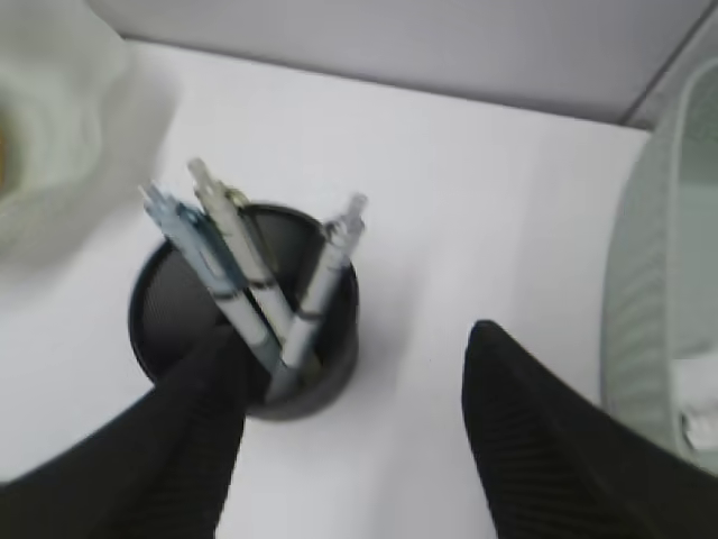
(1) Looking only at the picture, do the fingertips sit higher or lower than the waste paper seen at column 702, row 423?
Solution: In the picture, the fingertips appear higher than the waste paper seen at column 702, row 423.
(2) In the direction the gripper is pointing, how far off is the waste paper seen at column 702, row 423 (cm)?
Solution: 10.5 centimeters.
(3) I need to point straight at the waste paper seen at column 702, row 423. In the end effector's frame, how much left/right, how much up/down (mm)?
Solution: Shift 169 millimeters right and 115 millimeters down.
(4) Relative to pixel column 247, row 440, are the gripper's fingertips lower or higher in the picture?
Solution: The gripper's fingertips are higher in the picture.
